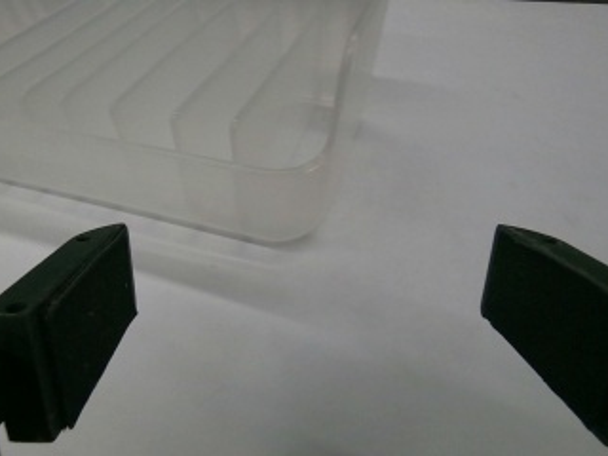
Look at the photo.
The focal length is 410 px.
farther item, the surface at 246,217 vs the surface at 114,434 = The surface at 246,217.
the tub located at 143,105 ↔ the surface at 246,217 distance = 6.8 cm.
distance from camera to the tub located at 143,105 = 17.8 cm.
